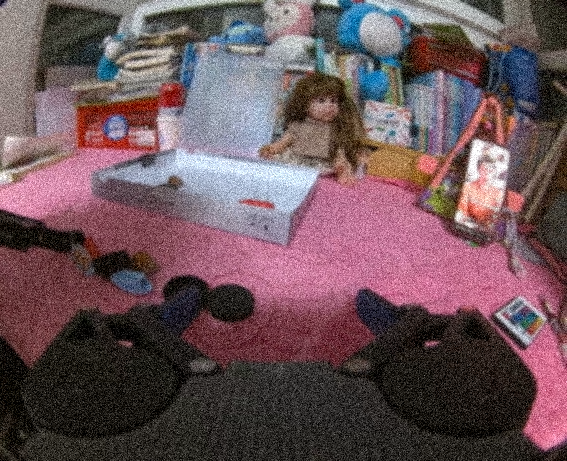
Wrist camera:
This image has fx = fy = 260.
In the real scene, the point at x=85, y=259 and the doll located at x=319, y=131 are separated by 18.9 inches, point to point.
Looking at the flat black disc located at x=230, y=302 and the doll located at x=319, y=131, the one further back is the doll.
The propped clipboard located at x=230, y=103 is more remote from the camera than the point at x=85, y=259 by 15.5 inches.
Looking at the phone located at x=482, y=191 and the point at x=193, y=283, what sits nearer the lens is the point at x=193, y=283.
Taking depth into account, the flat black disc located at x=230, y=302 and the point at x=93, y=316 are 4.4 inches apart.
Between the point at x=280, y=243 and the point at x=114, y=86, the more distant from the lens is the point at x=114, y=86.
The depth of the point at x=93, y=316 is 2.8 inches.
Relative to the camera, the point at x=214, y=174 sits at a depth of 17.9 inches.
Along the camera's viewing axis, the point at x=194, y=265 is 8.6 inches out.
